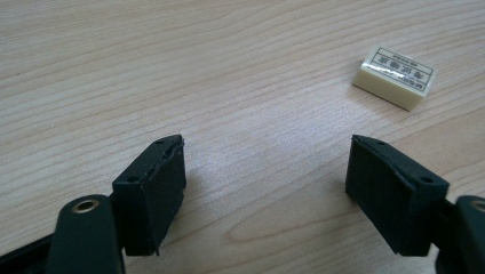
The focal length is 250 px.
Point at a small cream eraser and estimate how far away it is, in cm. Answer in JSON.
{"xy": [395, 77], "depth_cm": 11.8}
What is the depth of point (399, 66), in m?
0.121
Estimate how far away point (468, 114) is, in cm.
12.3
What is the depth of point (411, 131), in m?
0.119
